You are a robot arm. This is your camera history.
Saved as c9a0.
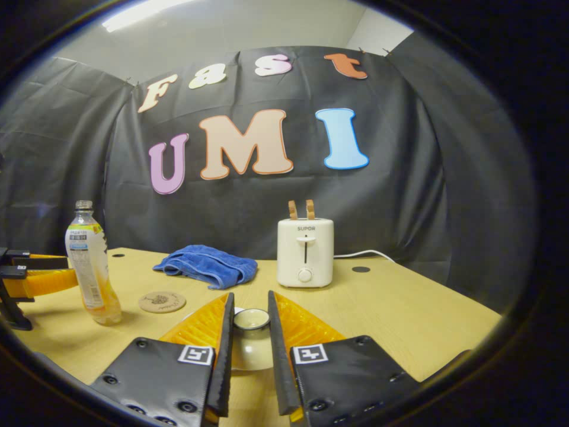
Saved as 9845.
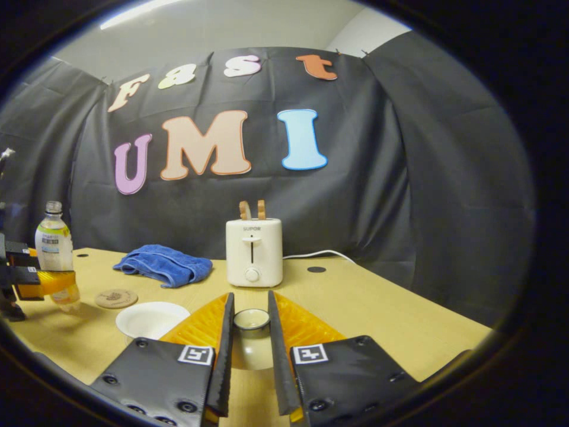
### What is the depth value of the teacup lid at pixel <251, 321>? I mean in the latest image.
11.1 centimeters

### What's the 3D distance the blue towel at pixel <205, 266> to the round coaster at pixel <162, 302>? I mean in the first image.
18.7 centimeters

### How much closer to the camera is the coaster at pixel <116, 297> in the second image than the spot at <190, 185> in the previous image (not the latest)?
54.7 centimeters

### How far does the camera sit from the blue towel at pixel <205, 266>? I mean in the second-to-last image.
45.9 centimeters

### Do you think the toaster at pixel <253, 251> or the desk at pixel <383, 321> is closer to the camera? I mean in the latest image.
the desk

